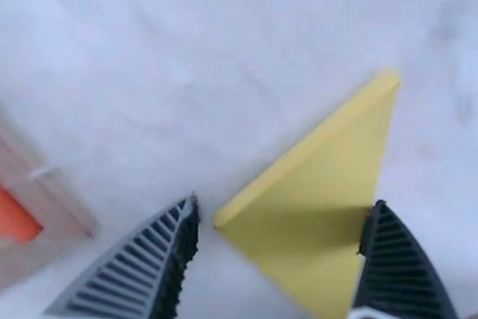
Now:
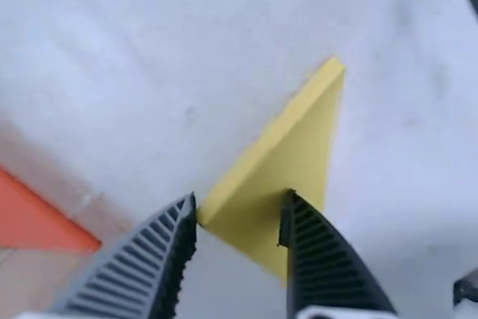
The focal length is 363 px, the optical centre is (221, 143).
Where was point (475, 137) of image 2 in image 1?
[476, 186]
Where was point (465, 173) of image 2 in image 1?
[458, 222]
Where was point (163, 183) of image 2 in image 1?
[132, 171]
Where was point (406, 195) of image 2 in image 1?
hidden
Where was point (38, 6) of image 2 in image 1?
out of view
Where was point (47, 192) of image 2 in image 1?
out of view
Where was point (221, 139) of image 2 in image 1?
[211, 132]
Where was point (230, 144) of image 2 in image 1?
[221, 141]
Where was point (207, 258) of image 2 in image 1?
hidden
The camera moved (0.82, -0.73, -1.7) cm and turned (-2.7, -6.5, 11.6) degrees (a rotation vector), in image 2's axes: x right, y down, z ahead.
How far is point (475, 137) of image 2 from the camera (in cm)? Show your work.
In image 1: (476, 186)
Lens distortion: small
Without the rotation = (476, 186) rotated by (2.7, 6.5, -11.6) degrees = (545, 111)
Disparity in x = 545 - 475 = 70 px
Pixels from centre = 545 - 221 = 324 px
Depth = (focal length * move right - pixels from centre * move ahead) / disparity = (363 * 0.82 - 324 * (-1.7)) / 70 = (297.66 - (-550.8)) / 70 = 848.46 / 70 = 12.1 cm
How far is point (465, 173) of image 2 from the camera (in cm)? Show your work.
In image 1: (458, 222)
Lens distortion: small
Without the rotation = (458, 222) rotated by (2.7, 6.5, -11.6) degrees = (530, 153)
Disparity in x = 530 - 465 = 65 px
Pixels from centre = 530 - 221 = 309 px
Depth = (focal length * move right - pixels from centre * move ahead) / disparity = (363 * 0.82 - 309 * (-1.7)) / 65 = (297.66 - (-525.3)) / 65 = 822.96 / 65 = 12.7 cm
